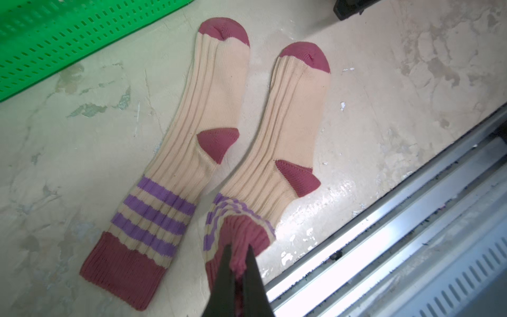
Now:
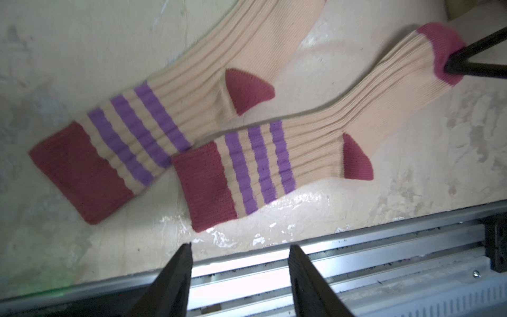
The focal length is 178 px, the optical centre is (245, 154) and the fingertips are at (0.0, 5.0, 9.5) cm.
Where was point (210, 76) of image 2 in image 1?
[188, 145]
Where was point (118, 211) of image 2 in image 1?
[158, 288]
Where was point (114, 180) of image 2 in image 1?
[147, 263]
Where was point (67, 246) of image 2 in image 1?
out of view
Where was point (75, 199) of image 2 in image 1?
[123, 294]
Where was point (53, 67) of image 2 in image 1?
[78, 199]
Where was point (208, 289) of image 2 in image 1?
out of view
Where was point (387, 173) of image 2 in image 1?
[372, 141]
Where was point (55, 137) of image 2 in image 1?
[94, 251]
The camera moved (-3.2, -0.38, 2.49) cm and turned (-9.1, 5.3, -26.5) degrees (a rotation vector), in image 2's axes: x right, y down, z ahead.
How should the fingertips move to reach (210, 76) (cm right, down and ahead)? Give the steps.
Same point in image 1: (188, 145)
Lens distortion: small
Corrected for the turn = (188, 145) rotated by (9.1, -5.3, 26.5) degrees = (185, 86)
Shift in x = 185 − 210 = -25 px
Pixels from centre = 185 − 245 = -60 px
Depth = (focal length × move right − pixels from centre × move ahead) ÷ shift = (178 × (-3.2) − (-60) × 2.49) ÷ (-25) = (-569.6 − (-149.4)) ÷ (-25) = -420.2 ÷ (-25) = 16.8 cm
Right of the camera ≈ -3.3 cm
Down from the camera ≈ -6.9 cm
Offset = (right, down, depth) − fingertips = (-3.3, -6.9, 16.8) − (0.0, 5.0, 9.5) = (-3.3, -11.9, 7.3) cm
Between the fingers? no
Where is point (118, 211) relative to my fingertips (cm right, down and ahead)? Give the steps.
Same point in image 1: (158, 288)
Lens distortion: small, but non-square pixels can throw off triangulation
Depth ≈ 15.7 cm
Right of the camera ≈ -11.3 cm
Down from the camera ≈ 4.7 cm
Offset = (right, down, depth) − fingertips = (-11.3, 4.7, 15.7) − (0.0, 5.0, 9.5) = (-11.3, -0.3, 6.2) cm
Between the fingers? no
